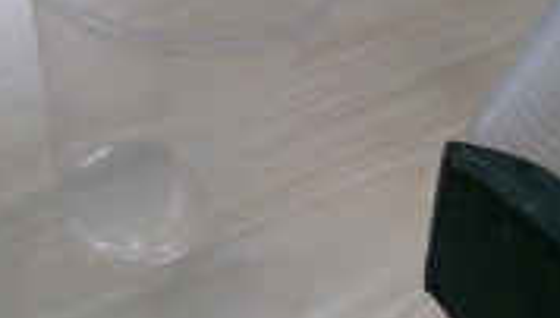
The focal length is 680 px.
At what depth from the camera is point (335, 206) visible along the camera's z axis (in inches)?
8.97

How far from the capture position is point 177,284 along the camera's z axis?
0.633 ft

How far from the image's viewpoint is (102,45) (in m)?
0.12

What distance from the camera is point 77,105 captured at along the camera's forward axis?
0.462ft

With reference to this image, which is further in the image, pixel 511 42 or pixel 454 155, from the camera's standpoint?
pixel 511 42

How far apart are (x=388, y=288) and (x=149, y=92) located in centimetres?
11.1

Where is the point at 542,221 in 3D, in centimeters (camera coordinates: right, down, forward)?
(2.9, 0.7, 8.5)

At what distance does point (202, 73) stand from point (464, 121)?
16.3cm

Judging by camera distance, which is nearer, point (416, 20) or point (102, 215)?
point (102, 215)

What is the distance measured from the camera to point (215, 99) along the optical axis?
0.453 ft

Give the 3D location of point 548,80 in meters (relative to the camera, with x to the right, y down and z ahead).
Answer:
(0.077, -0.024, 0.223)

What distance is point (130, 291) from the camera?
7.39 inches

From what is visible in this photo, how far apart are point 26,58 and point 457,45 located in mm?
175

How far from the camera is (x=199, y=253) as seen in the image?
202mm

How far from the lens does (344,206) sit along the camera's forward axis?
0.751ft

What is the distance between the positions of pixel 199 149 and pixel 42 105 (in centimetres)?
9.3

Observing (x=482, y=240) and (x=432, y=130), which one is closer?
(x=482, y=240)

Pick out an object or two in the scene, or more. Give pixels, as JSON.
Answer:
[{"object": "single clear plastic cup", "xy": [174, 61]}]
